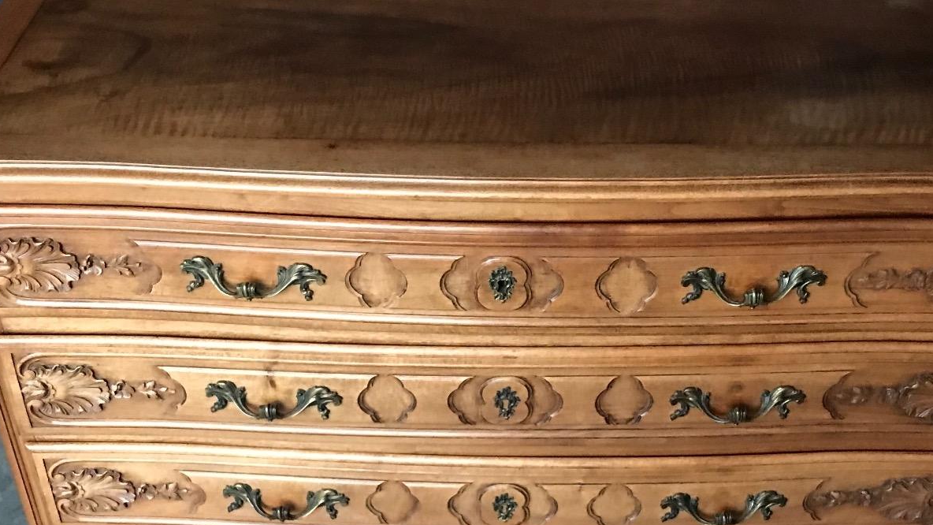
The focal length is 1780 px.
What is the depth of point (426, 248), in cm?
188.3
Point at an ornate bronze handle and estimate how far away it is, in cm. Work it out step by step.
Location: (755, 292)
Edge pixels: (683, 284), (826, 281)
Apparent size = √((826 − 683)² + (284 − 281)²) = 143 px
True size ≈ 15.3 cm
Depth = focal length × true size ÷ apparent size = 1780 × 15.3 ÷ 143 = 190.4 cm
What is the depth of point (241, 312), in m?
1.94
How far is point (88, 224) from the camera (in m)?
1.89
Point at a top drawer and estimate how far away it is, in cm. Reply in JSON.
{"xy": [500, 273], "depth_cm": 189.2}
